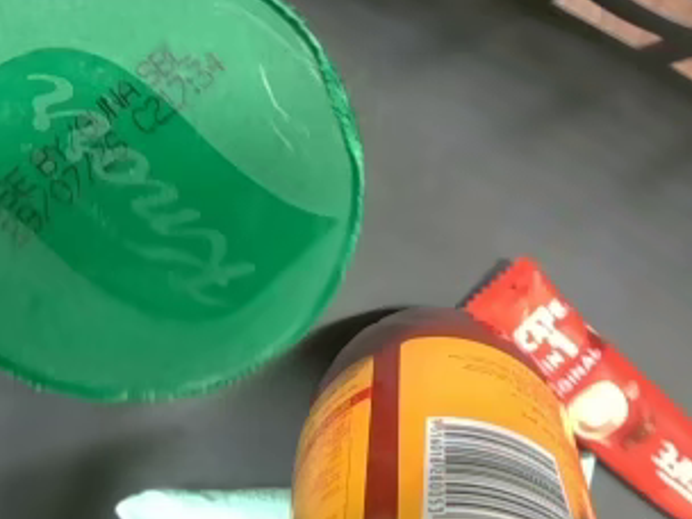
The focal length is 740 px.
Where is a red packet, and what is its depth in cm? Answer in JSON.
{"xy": [654, 449], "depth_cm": 22.3}
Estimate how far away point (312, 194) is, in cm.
10.9
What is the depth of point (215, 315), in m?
0.109
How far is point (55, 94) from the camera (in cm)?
9.6
